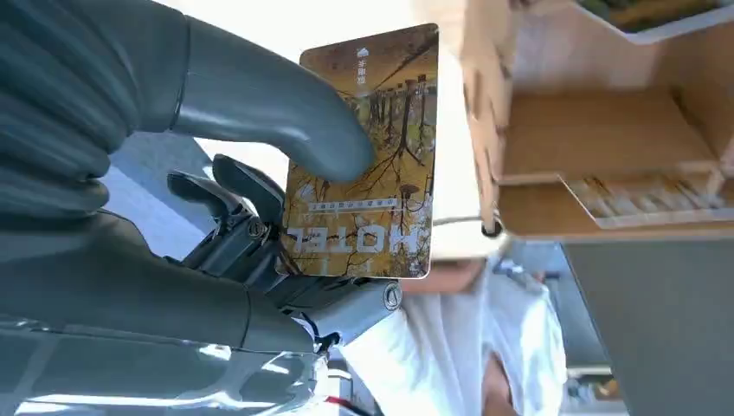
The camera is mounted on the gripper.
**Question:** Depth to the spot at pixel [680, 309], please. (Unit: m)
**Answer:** around 0.300 m

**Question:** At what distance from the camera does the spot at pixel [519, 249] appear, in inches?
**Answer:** around 20.8 in

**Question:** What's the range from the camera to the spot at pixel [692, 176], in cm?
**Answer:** around 17.0 cm

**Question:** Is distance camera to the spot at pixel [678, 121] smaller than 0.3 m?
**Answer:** yes

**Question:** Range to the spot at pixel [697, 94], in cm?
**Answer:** around 18.4 cm

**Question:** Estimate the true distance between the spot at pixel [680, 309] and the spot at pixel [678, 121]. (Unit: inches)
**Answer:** around 7.6 in

